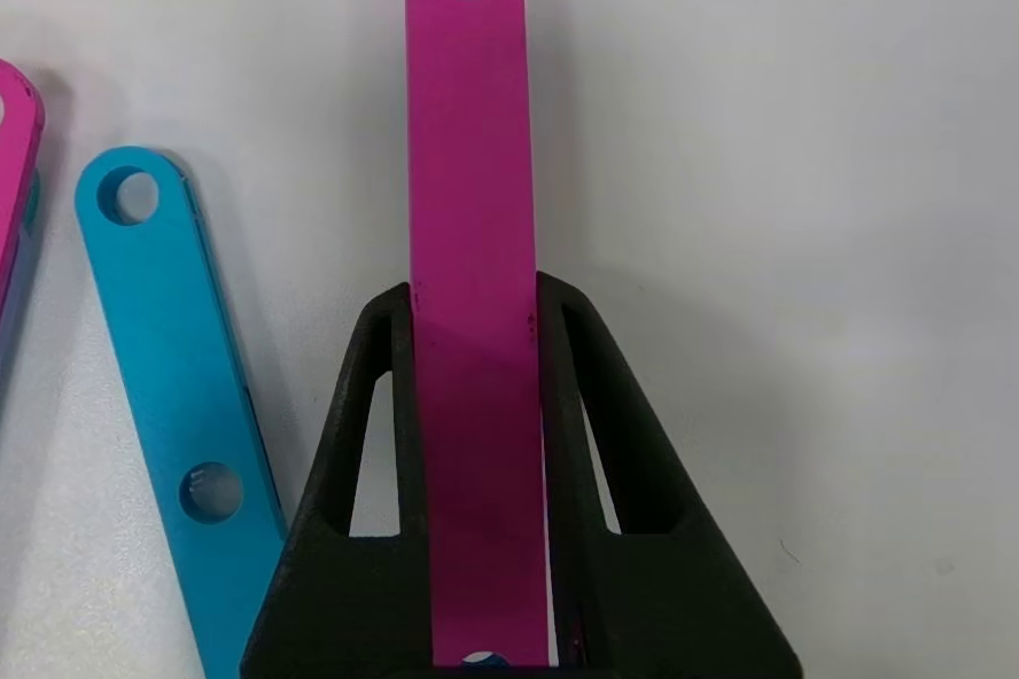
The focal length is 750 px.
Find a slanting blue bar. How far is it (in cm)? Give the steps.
Position in the image: (179, 421)
Endpoints: (141, 449), (256, 417)
Size in pixels = sqrt((256 - 141)**2 + (449 - 417)**2) = 119 px
True size ~ 1.9 cm
Depth = focal length * true size / size in pixels = 750 * 1.9 / 119 = 12.0 cm
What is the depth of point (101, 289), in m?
0.122
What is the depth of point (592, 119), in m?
0.136
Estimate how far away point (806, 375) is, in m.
0.134
